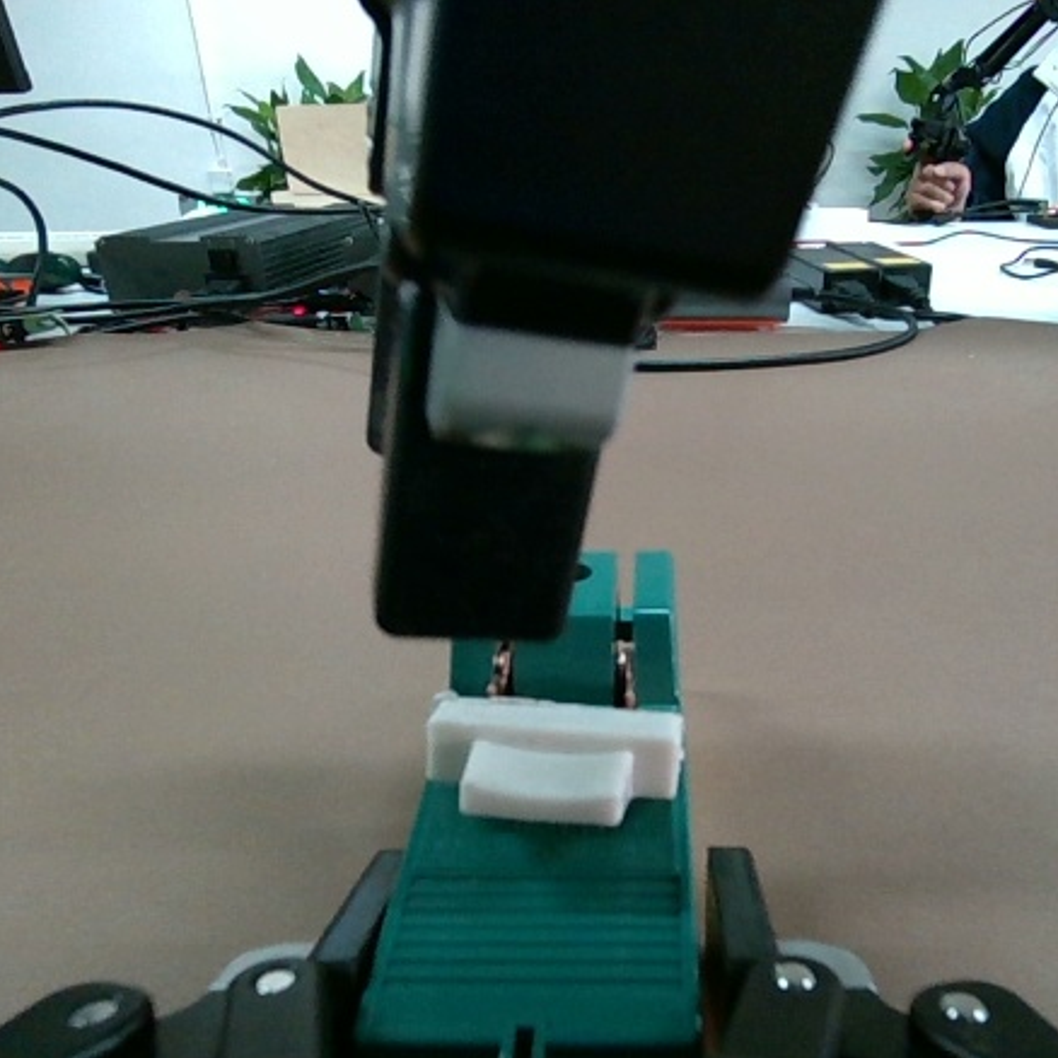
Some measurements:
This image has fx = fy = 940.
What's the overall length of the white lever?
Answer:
3.7 cm
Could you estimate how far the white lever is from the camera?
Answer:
13.6 cm
